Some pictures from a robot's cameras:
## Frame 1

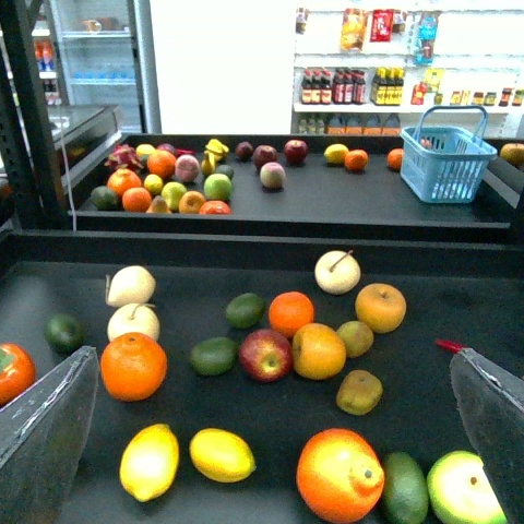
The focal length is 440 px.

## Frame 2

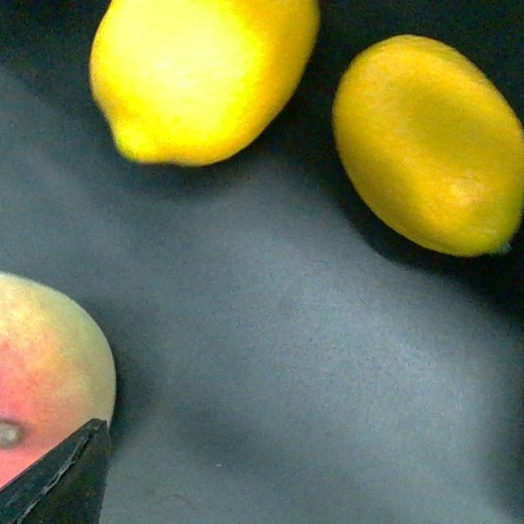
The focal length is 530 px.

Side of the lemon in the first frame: left.
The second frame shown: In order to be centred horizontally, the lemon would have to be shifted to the left.
